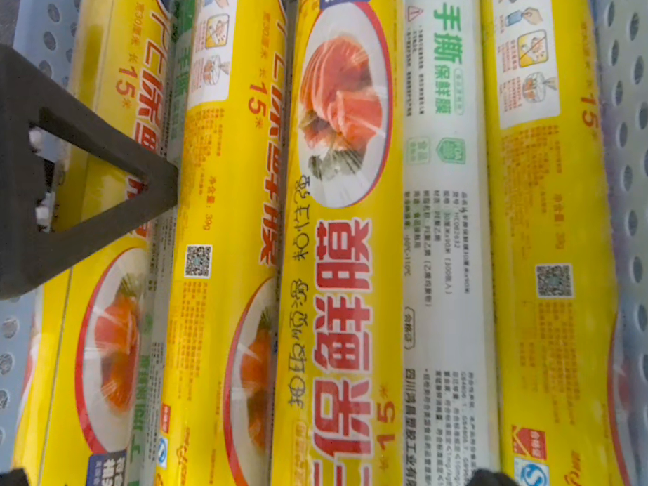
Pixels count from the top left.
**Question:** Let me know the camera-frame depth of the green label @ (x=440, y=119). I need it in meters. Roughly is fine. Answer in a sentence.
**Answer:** The green label @ (x=440, y=119) sits 0.19 meters from the camera.

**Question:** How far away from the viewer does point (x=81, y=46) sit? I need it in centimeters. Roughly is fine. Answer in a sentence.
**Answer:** From the viewpoint of this photo, point (x=81, y=46) is 18 centimeters away.

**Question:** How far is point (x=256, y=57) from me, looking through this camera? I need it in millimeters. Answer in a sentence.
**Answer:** Point (x=256, y=57) is at a depth of 178 millimeters.

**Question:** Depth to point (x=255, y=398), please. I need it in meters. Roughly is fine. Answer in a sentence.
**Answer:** Point (x=255, y=398) lies at roughly 0.16 meters from the camera.

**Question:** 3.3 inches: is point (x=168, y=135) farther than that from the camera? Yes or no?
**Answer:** Yes.

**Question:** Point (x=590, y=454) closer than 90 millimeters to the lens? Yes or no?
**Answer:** No.

